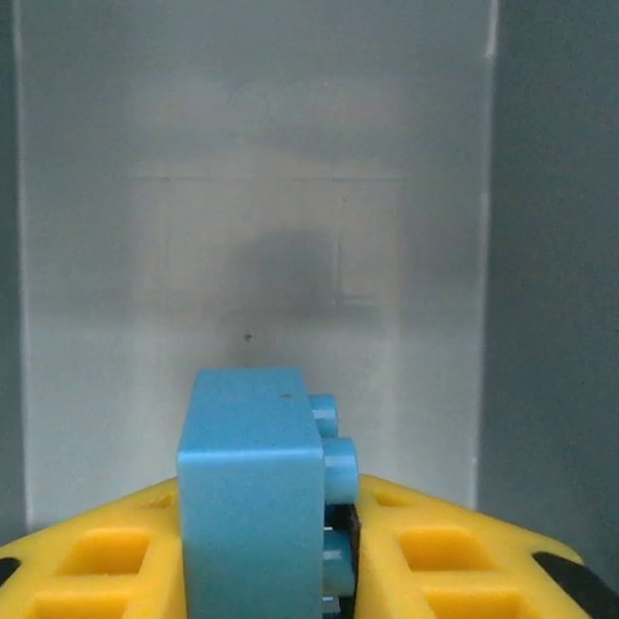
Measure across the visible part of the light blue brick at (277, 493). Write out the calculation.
Physical span ~ 2.5 cm
Edges: (179, 493), (357, 493)
Apparent span = 357 - 179 = 178 px
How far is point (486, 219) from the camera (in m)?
0.133
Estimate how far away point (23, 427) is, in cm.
14.4
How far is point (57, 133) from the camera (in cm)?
13.5
